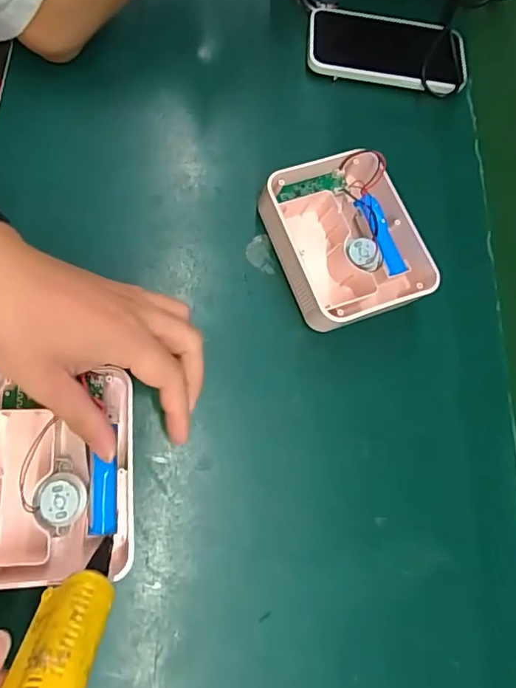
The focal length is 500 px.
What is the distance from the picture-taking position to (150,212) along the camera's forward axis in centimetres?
39.7

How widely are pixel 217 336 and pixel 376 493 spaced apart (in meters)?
0.160

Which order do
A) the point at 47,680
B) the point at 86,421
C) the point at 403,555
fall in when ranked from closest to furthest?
1. the point at 47,680
2. the point at 86,421
3. the point at 403,555

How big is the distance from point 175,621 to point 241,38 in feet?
1.685

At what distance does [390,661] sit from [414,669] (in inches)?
0.68

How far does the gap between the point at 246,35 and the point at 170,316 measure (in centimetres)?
33.8

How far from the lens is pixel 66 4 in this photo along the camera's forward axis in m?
0.340

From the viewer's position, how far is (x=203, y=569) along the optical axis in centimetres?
36.7

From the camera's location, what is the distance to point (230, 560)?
0.373 metres

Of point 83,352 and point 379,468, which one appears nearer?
point 83,352

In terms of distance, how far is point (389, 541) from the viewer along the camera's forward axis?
0.399m

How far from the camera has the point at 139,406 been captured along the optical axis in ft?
1.190

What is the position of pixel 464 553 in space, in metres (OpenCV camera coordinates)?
(0.135, 0.137, 0.404)

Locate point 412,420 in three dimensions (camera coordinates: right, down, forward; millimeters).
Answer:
(111, 52, 421)

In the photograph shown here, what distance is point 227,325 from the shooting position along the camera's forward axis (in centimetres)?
39.3

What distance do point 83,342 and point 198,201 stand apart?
7.15 inches

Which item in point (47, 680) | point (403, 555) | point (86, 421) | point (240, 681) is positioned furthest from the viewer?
point (403, 555)

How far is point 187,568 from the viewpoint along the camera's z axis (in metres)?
0.364

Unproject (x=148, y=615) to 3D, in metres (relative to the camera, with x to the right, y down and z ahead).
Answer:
(-0.078, 0.173, 0.353)

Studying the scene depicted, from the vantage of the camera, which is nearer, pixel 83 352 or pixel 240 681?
pixel 83 352

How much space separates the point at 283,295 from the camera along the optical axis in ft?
1.348

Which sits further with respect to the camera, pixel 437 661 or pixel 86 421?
pixel 437 661

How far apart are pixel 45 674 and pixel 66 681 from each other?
1.1cm
